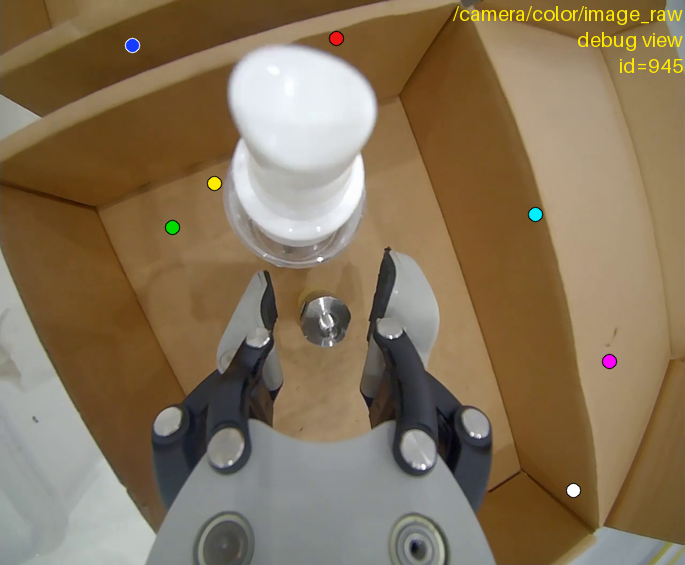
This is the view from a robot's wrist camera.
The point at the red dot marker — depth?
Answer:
Approximately 100 mm.
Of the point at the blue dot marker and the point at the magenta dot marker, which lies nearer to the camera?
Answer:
The point at the blue dot marker.
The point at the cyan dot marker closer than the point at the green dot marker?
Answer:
Yes.
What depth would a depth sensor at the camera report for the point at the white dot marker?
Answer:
Approximately 151 mm.
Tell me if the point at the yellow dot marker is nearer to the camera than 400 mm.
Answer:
Yes.
